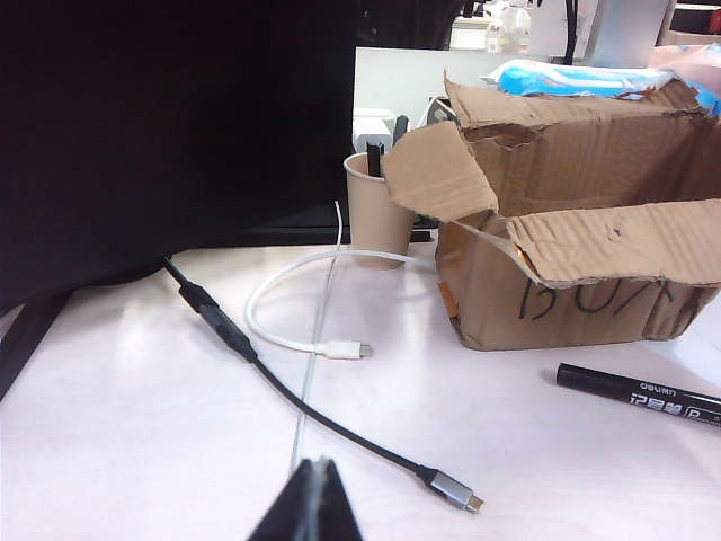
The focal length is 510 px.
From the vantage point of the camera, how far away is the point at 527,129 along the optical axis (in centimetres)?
37.3

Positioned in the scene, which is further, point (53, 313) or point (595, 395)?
point (53, 313)

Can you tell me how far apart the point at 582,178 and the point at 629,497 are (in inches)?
9.23

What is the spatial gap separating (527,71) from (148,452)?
0.465m

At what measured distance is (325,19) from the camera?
38.0 cm

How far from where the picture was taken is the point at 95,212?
0.328 metres

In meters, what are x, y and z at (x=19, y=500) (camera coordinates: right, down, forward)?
(-0.176, 0.115, 0.256)

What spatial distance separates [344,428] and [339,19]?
297 millimetres

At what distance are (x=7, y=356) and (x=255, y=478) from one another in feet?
0.663

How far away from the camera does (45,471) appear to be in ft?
0.892

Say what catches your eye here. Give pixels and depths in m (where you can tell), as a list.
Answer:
- white cable (250, 310)
- paper cup (375, 212): 0.447 m
- black cable (303, 402)

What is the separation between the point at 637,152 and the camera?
396 millimetres

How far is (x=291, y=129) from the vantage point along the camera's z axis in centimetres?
40.6

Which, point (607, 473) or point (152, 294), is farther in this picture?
point (152, 294)

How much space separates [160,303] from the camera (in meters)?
0.413

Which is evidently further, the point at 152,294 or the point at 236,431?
the point at 152,294

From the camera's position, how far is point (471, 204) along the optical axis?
11.71 inches

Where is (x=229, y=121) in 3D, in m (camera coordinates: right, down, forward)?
(-0.100, -0.107, 0.364)
